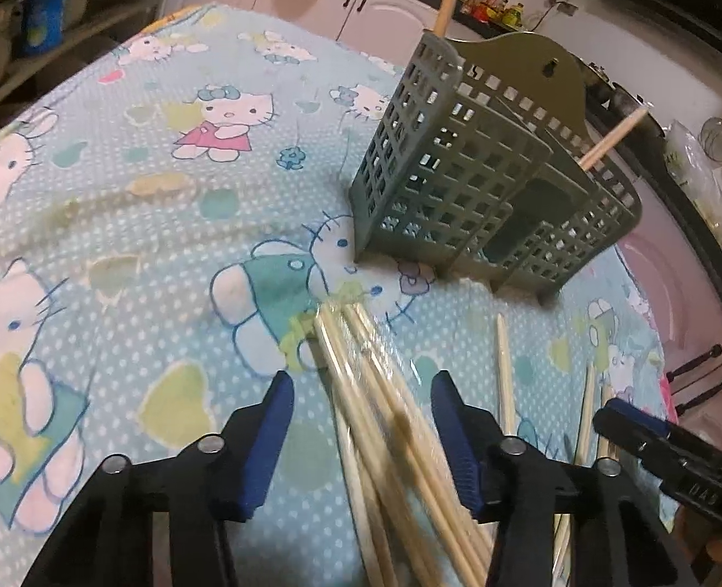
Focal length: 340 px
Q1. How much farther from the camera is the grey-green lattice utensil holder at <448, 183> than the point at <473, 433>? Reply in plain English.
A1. My estimate is 7.8 cm.

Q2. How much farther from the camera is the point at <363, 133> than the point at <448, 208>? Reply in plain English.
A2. My estimate is 10.5 cm.

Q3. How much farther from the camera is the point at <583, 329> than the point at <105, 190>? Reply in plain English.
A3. My estimate is 11.7 cm.

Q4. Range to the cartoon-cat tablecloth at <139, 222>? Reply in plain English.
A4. Its depth is about 14.2 cm.

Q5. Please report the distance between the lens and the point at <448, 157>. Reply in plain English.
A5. About 14.6 cm from the camera.

